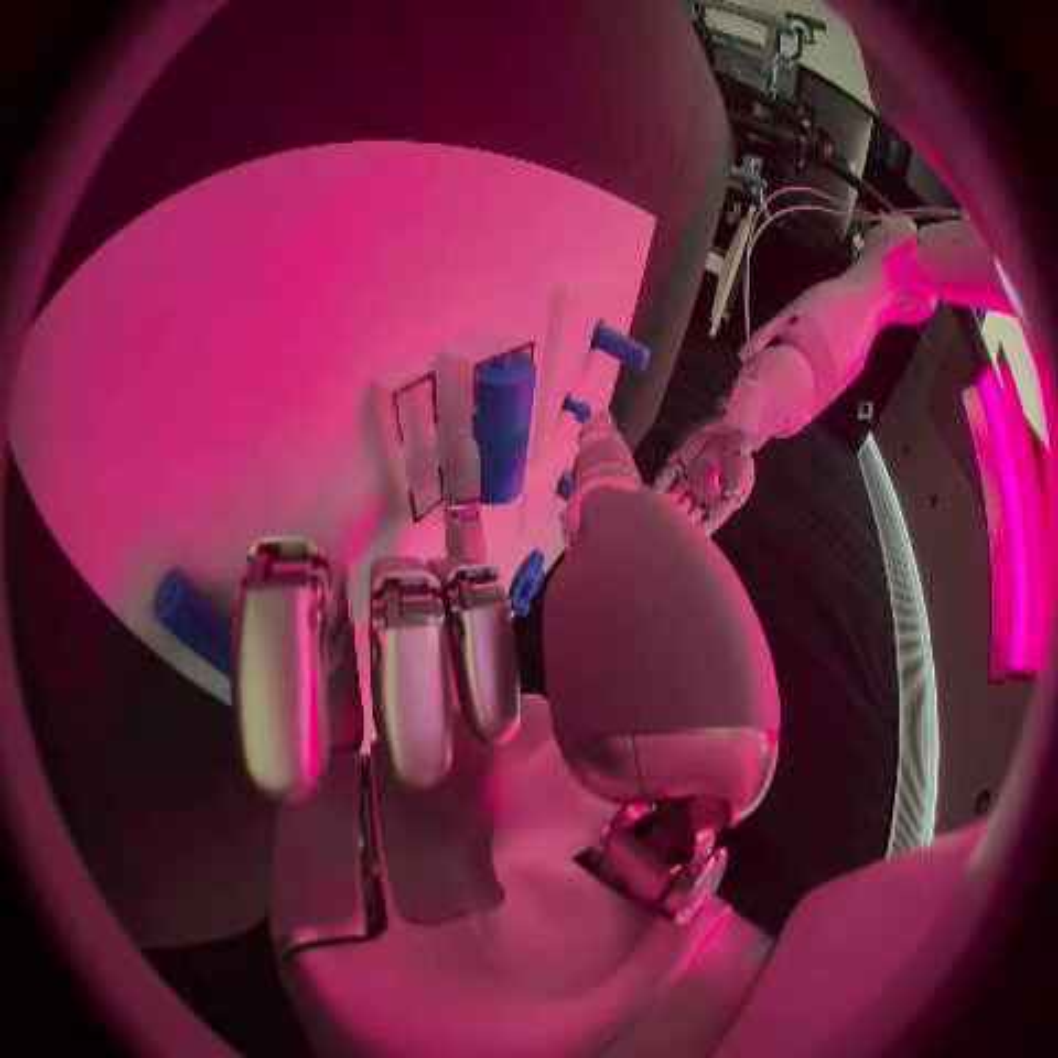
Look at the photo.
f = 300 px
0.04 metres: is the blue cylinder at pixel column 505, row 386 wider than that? no
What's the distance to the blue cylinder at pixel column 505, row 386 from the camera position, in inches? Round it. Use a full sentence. Looking through the camera, the blue cylinder at pixel column 505, row 386 is about 5 inches away.
